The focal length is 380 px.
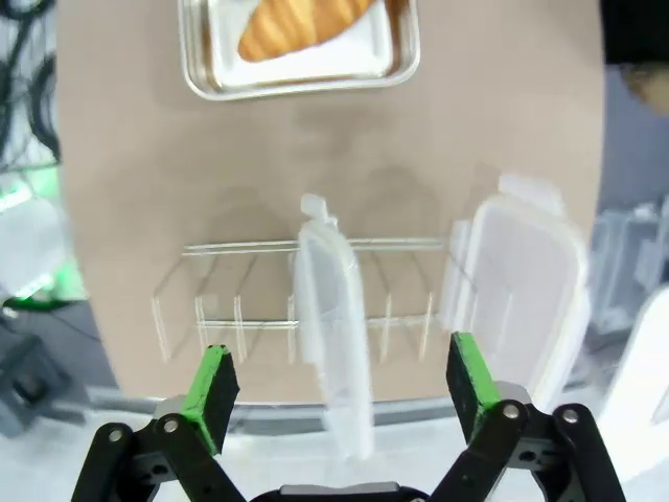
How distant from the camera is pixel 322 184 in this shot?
0.355 m

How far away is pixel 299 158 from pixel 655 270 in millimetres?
1802

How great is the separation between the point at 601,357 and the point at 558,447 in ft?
6.550

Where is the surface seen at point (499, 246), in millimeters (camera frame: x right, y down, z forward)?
(144, -12, 312)

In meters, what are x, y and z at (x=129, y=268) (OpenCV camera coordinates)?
(-0.226, 0.009, 0.379)

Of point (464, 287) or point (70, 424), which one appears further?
point (70, 424)

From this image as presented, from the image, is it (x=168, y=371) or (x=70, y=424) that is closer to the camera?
(x=168, y=371)

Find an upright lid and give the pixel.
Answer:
(335, 335)

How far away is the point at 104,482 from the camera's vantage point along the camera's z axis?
0.067 meters

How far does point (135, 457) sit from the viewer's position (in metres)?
0.082

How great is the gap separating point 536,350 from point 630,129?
151.0 centimetres

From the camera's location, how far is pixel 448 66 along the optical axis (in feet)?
1.029

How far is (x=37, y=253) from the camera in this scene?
0.450 m

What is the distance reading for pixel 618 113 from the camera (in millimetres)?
1130

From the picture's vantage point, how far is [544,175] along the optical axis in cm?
35.6

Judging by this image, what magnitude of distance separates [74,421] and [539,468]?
2.081 m

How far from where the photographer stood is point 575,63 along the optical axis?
0.308 meters

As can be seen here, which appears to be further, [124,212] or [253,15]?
[124,212]
